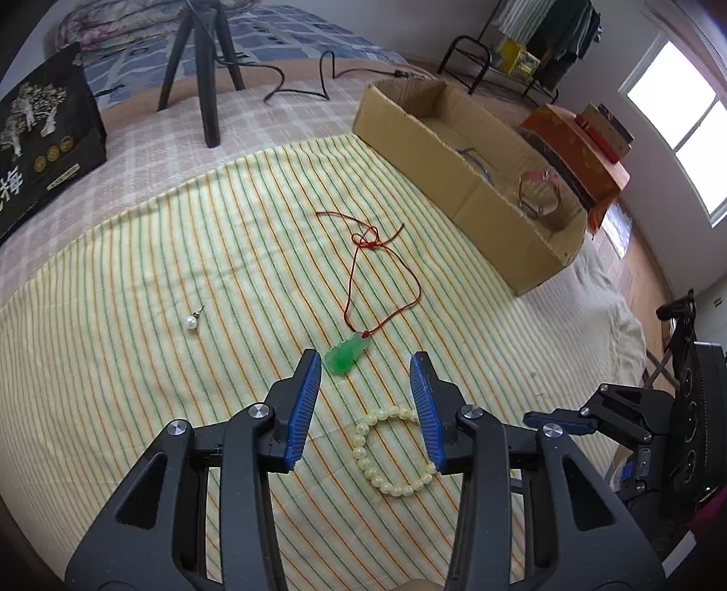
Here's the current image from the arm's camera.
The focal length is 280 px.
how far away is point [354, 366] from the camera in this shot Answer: 0.170 m
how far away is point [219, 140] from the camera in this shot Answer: 0.228 m
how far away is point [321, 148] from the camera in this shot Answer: 0.248 m
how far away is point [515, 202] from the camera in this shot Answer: 0.297 m
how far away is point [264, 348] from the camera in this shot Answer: 0.159 m
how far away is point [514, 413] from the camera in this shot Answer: 0.185 m
